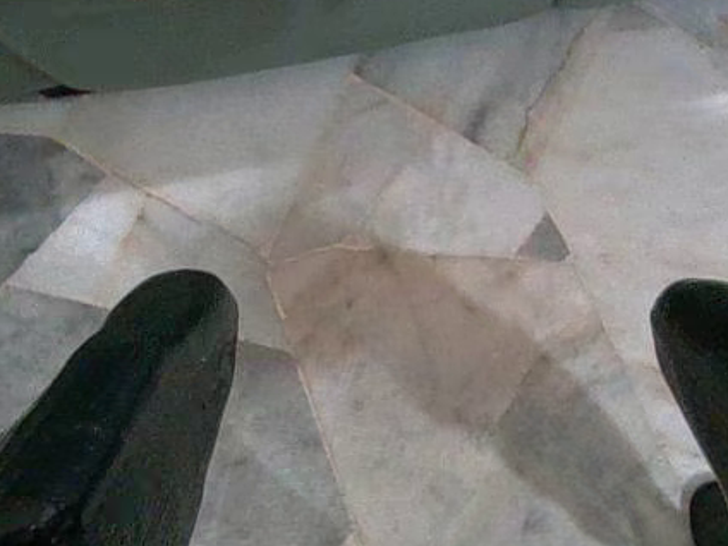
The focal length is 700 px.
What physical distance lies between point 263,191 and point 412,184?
16.5 cm

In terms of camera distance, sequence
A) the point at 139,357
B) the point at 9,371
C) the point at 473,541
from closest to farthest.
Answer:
1. the point at 139,357
2. the point at 473,541
3. the point at 9,371

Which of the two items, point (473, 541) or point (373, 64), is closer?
point (473, 541)

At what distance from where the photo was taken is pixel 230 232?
0.775 m

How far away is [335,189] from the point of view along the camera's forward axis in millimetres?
774

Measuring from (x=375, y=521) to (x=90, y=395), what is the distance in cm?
65.1

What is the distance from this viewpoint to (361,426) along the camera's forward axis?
70.3 cm

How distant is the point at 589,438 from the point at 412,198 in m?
0.310

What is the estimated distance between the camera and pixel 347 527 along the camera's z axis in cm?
68.0

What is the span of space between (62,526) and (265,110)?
780 millimetres

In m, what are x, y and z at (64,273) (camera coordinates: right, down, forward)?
(-0.323, 0.001, 0.784)

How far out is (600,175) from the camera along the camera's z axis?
751mm

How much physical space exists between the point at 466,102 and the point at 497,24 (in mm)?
89

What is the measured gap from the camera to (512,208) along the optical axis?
2.457ft

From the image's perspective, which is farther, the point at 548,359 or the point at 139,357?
the point at 548,359

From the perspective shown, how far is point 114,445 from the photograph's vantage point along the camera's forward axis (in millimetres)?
66

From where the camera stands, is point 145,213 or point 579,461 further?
point 145,213

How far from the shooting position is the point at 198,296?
0.094m

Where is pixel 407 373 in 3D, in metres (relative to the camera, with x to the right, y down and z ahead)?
(0.046, 0.103, 0.712)

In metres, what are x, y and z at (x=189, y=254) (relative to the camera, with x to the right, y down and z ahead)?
(-0.186, -0.019, 0.774)

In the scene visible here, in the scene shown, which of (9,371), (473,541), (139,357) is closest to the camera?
(139,357)

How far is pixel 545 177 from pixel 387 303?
221 mm

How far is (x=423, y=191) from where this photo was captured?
764mm
